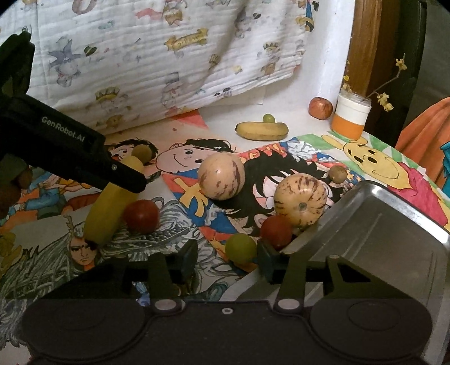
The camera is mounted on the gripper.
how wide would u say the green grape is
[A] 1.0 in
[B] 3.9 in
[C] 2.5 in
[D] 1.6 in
[A]
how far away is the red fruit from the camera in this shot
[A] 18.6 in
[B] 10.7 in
[A]
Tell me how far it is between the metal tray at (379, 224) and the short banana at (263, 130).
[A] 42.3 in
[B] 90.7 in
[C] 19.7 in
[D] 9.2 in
[D]
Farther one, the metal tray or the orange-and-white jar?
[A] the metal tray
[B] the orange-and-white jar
[B]
